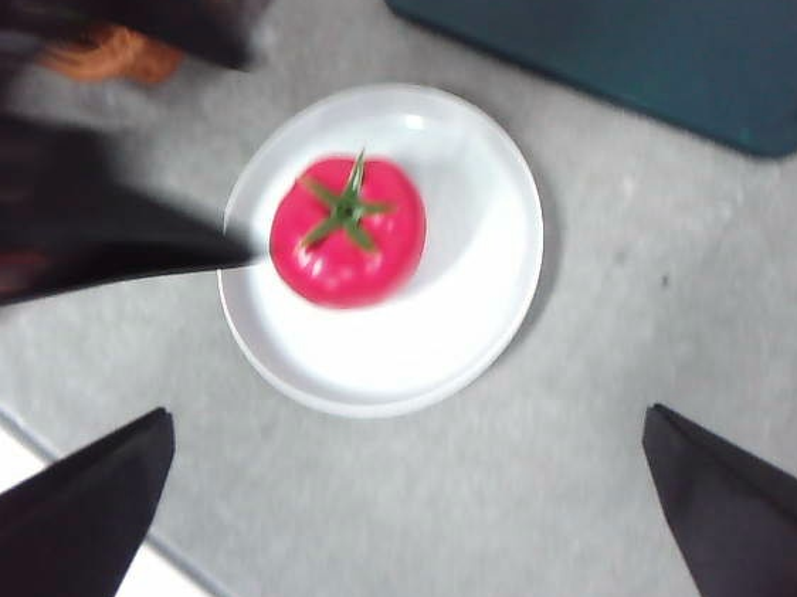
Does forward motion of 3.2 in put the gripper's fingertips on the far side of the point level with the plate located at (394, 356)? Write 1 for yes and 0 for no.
0
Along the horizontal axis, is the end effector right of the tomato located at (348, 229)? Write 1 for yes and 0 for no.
1
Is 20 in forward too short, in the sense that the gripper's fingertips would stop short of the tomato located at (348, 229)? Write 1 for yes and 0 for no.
0
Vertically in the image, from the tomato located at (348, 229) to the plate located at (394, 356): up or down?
Down
